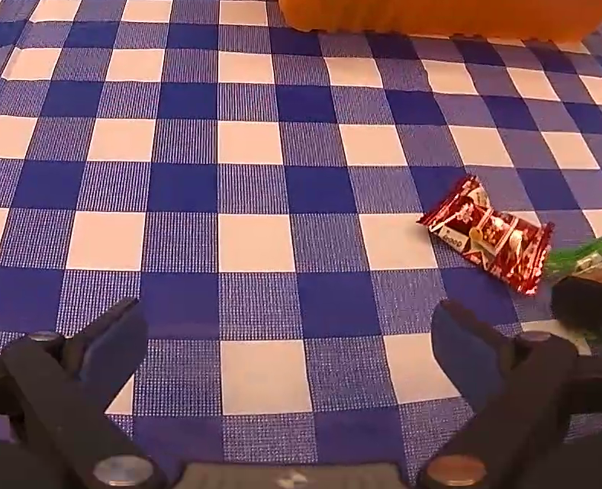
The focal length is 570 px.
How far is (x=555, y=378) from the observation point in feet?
0.271

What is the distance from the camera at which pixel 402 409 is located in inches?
7.26

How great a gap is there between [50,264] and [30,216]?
2.6 cm

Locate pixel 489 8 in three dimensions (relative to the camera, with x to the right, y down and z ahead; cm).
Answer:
(11.3, -13.7, 30.3)

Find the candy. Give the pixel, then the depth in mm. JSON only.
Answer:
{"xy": [576, 259], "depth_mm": 211}

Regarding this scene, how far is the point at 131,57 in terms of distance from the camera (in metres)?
0.276

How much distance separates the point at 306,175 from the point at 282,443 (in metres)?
0.116

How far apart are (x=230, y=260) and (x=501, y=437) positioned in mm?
153

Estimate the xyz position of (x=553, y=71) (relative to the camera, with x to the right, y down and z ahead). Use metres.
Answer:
(0.161, -0.106, 0.324)

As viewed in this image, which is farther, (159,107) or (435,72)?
(435,72)

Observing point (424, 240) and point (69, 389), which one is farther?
point (424, 240)

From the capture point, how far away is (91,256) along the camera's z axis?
0.668 ft

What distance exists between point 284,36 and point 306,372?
0.642 ft

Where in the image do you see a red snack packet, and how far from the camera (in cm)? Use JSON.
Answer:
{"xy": [489, 241], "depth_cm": 21.9}

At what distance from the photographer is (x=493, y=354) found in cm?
10.4

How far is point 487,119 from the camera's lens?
28.3 cm

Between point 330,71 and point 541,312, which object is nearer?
point 541,312

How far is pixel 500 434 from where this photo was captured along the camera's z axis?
70mm

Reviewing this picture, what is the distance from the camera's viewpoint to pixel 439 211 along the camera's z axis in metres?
0.227
